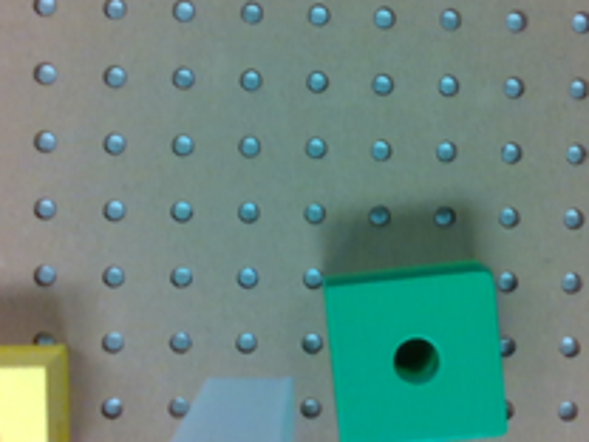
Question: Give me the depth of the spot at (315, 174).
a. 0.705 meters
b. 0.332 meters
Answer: b

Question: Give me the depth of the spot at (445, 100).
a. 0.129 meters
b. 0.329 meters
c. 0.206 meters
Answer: b

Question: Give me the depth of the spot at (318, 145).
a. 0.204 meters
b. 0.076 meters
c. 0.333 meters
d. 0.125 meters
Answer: c

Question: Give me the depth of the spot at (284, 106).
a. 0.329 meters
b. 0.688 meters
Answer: a

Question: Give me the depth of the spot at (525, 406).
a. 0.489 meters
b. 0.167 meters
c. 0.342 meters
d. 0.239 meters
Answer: c

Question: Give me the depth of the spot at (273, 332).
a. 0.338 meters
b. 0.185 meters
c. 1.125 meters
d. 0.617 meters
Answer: a

